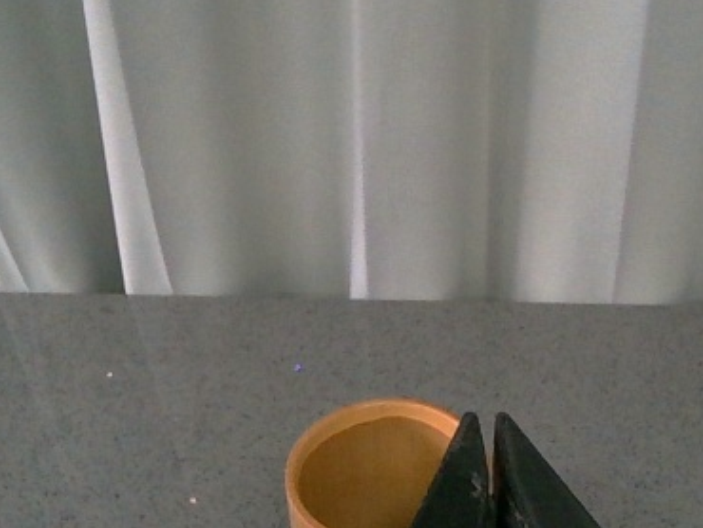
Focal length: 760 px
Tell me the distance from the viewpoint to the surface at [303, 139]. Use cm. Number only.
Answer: 62.8
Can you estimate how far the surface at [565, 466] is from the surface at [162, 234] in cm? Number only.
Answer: 37.5
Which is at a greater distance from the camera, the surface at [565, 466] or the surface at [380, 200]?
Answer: surface at [380, 200]
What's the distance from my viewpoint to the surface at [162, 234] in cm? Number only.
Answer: 64.8
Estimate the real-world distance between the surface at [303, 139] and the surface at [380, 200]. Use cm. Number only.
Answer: 8.4
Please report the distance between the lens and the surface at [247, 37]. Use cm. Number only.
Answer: 57.7
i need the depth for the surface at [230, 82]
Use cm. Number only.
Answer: 59.0
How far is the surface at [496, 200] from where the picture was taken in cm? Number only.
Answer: 62.9
